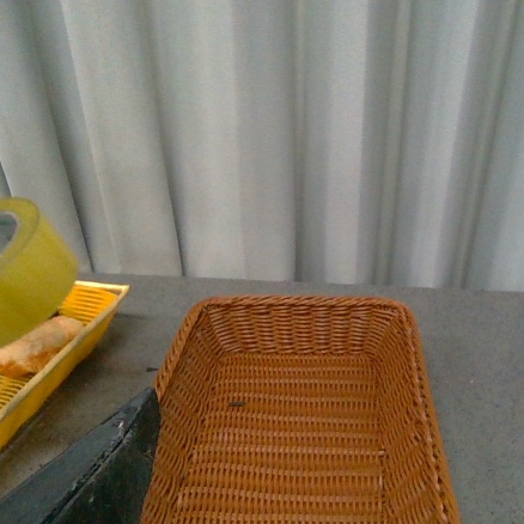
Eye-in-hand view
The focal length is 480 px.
Q1. How far sideways must you move the gripper to be aligned with the tape?
[a] 8.1 in left
[b] 8.1 in right
A1. a

Q2. Estimate depth: the tape.
[a] 6.1 in
[b] 12.2 in
A2. b

Q3. Please say distance from gripper finger tip until the basket at pixel (300, 461).
[a] 13.1 in
[b] 6.5 in
A3. a

